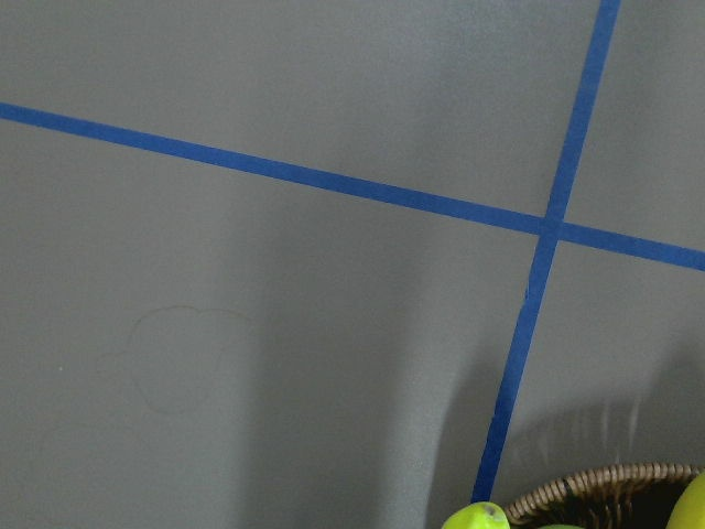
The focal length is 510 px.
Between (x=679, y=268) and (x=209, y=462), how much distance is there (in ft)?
0.95

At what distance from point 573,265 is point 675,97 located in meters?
0.10

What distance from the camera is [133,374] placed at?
31.8 cm

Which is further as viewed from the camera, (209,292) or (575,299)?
(209,292)

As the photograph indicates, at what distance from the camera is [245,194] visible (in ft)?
0.99

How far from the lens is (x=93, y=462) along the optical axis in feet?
1.07

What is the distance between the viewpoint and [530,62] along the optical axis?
0.28 m

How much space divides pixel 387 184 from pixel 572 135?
0.10 metres

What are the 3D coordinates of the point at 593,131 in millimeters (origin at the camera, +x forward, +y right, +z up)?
(272, 129, 70)

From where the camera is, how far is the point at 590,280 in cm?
27.5

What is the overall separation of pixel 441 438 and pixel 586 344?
96 millimetres

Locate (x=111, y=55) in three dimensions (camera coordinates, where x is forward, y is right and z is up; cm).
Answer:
(31.0, -14.8, 12.7)

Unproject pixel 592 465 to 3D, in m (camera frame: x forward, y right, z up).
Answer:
(0.279, 0.132, -0.112)

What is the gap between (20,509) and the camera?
0.33 m

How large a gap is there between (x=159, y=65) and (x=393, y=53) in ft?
0.46

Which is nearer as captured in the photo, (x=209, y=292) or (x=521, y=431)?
(x=521, y=431)

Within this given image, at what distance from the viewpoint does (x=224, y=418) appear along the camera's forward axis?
31.0cm

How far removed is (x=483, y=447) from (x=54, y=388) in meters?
0.27

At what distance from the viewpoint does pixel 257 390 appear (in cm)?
30.6

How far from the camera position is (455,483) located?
0.29 metres

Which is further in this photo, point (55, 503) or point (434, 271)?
point (55, 503)
